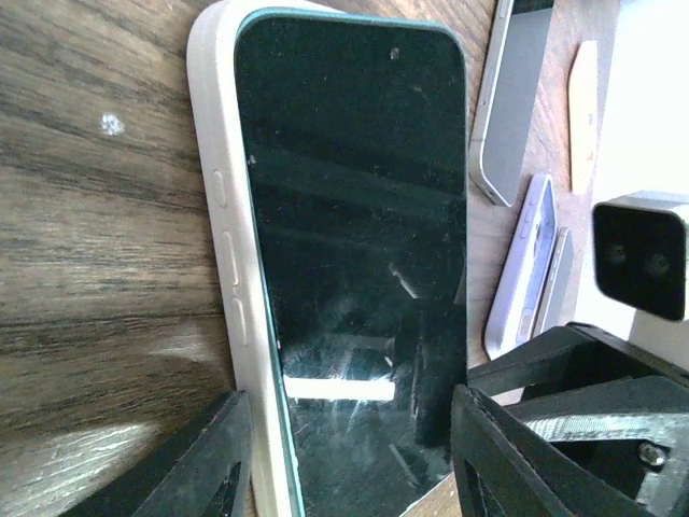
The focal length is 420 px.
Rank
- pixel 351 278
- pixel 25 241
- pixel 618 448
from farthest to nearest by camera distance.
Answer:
pixel 618 448
pixel 351 278
pixel 25 241

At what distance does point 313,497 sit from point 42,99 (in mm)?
102

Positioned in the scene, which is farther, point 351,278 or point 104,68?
point 351,278

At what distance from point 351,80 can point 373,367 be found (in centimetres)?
7.2

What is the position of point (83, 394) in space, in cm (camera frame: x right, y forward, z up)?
(-4.6, 7.2, -2.3)

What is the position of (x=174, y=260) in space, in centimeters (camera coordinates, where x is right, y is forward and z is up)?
(-3.5, 8.4, 0.0)

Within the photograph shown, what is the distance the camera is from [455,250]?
12.7 centimetres

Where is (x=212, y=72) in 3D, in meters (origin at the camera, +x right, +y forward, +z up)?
(-0.024, 0.074, 0.034)

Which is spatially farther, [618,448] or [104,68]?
[618,448]

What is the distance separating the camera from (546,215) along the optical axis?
357 mm

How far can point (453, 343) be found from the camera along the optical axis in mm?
134

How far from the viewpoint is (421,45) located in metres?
0.106

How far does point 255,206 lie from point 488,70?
0.565 ft

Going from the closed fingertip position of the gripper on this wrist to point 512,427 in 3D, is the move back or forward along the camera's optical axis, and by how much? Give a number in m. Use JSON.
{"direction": "back", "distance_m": 0.024}

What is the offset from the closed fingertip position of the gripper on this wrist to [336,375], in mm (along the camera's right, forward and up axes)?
(-4, 11, 6)

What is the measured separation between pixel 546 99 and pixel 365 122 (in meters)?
0.294

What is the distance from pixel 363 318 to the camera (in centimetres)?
10.8

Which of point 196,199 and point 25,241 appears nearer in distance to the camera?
point 25,241

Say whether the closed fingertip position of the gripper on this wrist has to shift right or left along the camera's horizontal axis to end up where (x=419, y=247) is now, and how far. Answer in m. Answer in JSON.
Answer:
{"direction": "right", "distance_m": 0.019}

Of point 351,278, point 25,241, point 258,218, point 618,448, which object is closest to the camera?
point 25,241

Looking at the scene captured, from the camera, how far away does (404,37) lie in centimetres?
10.2

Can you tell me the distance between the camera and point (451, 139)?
0.117 m

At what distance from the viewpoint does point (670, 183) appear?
649mm

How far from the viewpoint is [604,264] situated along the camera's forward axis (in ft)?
0.581

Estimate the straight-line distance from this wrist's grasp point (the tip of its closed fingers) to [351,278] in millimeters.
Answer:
32

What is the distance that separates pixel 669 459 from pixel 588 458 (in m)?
0.028

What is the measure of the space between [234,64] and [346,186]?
0.035 metres
